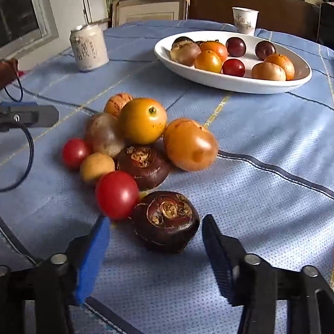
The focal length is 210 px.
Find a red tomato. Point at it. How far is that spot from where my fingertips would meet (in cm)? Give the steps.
Where the fingertips would meet: at (158, 224), depth ≈ 12.9 cm
Red tomato: at (117, 194), depth ≈ 13.0 cm
Ahead = object depth − fingertip depth = 13.0 − 12.9 = 0.1 cm
Right of the fingertips ≈ -2.6 cm
Down from the fingertips ≈ -1.9 cm
Straight-line distance = √(ahead² + right² + down²) = √(0.1² + (-2.6)² + (-1.9)²) = 3.2 cm
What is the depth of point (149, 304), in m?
0.10
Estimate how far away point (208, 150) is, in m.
0.15
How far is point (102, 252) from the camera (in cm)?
9.9
